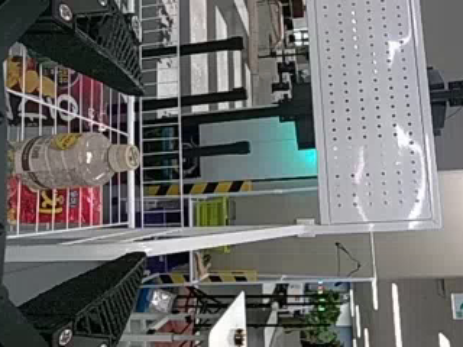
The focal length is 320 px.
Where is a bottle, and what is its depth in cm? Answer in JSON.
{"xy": [65, 161], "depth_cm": 33.4}
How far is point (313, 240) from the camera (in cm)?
212.2
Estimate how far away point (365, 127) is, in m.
0.53
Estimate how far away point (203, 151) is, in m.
1.80
